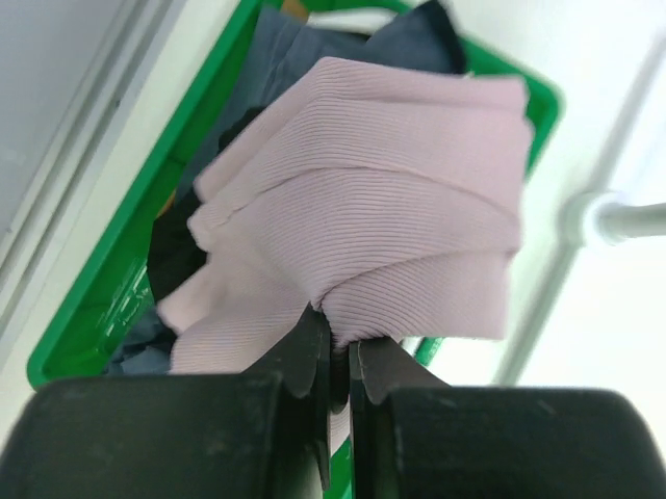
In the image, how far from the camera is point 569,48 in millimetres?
364

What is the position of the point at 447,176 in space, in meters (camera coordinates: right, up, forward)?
(0.033, 0.022, 0.121)

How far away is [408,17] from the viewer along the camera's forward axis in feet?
0.83

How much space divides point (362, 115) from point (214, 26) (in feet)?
0.96

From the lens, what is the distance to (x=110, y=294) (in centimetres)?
30.3

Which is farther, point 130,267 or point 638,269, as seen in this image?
point 638,269

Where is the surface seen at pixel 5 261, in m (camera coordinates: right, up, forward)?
(-0.288, -0.010, 0.348)

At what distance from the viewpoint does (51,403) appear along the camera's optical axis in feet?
0.11

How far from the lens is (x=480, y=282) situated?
0.12 m

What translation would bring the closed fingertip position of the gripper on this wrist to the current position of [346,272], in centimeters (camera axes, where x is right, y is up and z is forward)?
(0.1, 1.3, -3.8)

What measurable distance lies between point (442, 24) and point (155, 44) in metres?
0.25

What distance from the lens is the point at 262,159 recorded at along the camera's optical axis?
13.8cm

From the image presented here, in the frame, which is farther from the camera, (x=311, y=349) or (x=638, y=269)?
(x=638, y=269)

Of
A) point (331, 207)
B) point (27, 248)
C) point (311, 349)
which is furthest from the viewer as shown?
point (27, 248)

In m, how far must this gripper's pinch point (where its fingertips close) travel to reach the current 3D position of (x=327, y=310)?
0.04

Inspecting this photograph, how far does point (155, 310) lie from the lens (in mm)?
303

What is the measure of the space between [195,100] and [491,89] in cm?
21.7

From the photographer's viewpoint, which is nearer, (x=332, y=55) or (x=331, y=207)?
(x=331, y=207)

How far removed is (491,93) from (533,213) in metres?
0.26

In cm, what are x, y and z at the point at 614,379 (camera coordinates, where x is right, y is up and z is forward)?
(24.7, -11.6, 35.9)

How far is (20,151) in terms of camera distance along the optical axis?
1.116 feet

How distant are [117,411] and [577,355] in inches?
16.00

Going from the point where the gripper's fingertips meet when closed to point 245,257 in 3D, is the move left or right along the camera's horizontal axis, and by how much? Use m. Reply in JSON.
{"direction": "left", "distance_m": 0.034}

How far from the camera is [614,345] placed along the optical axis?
14.16 inches

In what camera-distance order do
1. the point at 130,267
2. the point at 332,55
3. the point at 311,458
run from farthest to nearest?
1. the point at 130,267
2. the point at 332,55
3. the point at 311,458

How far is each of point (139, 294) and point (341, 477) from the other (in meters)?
0.21

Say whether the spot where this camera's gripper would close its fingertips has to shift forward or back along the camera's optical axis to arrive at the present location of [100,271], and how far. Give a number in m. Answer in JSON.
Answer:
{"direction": "forward", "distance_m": 0.129}
